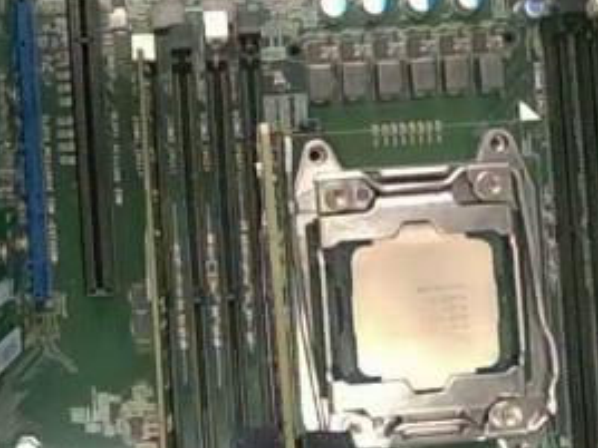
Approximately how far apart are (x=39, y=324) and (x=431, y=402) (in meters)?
0.120

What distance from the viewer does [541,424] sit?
0.917 ft

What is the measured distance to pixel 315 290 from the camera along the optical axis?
27.0cm

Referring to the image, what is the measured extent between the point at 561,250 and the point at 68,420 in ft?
0.520

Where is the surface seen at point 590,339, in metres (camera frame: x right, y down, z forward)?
(0.089, 0.035, 0.282)

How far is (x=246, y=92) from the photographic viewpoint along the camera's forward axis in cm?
26.4

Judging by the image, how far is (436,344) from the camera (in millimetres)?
271

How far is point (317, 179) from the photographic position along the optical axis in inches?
10.54

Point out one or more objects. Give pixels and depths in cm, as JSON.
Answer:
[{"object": "processor socket", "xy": [422, 302], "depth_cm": 26.9}]

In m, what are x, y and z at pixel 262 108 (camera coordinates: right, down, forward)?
(-0.011, -0.035, 0.266)

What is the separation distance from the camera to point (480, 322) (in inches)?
10.70

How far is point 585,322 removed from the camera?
280 mm

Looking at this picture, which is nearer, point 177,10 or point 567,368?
point 177,10

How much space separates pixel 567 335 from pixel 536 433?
1.23 inches

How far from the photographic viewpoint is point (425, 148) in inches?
10.76

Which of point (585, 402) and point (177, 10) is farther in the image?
point (585, 402)

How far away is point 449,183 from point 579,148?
4.3 centimetres
